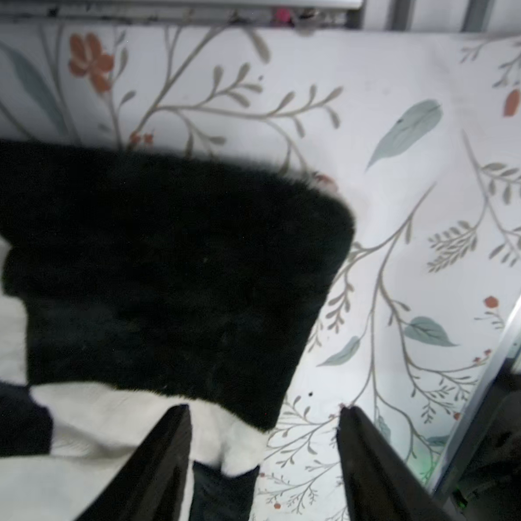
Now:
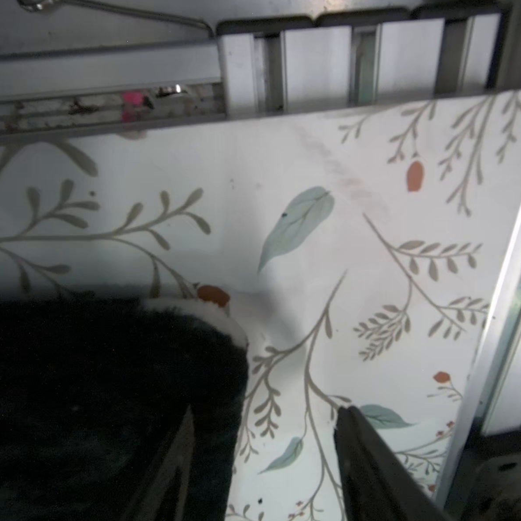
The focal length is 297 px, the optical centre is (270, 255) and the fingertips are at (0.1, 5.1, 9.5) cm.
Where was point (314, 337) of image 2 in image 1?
[394, 240]
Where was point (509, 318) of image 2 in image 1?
out of view
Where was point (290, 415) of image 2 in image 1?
[356, 313]
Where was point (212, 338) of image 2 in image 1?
[332, 212]
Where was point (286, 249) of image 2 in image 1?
[393, 153]
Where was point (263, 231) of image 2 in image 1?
[379, 132]
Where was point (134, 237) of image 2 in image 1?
[281, 122]
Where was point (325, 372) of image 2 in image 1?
[395, 276]
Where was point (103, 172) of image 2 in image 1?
[273, 60]
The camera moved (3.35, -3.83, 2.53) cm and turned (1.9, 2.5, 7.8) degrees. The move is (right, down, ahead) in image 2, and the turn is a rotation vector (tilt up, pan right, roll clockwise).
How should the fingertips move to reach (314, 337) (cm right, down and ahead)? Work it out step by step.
In image 1: (394, 240)
Lens distortion: small
With the camera's turn undone = (394, 240) rotated by (-1.9, -2.5, -7.8) degrees = (376, 235)
Disparity in y = 235 - 337 = -102 px
Pixels from centre = 235 - 255 = -20 px
Depth = (focal length · move down - pixels from centre · move ahead) / disparity = (297 · (-3.83) - (-20) · 2.53) / (-102) = (-1137.51 - (-50.6)) / (-102) = -1086.91 / (-102) = 10.7 cm
Right of the camera ≈ 1.6 cm
Down from the camera ≈ 2.8 cm
From the fingertips = (right, down, depth) - fingertips = (1.6, 2.8, 10.7) - (0.1, 5.1, 9.5) = (1.5, -2.3, 1.2) cm
Between the fingers? no
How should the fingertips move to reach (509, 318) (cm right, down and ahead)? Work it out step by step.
In image 1: out of view, so can't triangulate
Depth ≈ 12.3 cm
Right of the camera = (x - centre x) · depth / focal length = (509 - 270) · 12.3 / 297 = 9.9 cm
Down from the camera = (y - centre y) · depth / focal length = (318 - 255) · 12.3 / 297 = 2.6 cm
From the fingertips = (right, down, depth) - fingertips = (9.9, 2.6, 12.3) - (0.1, 5.1, 9.5) = (9.8, -2.5, 2.8) cm
Between the fingers? no
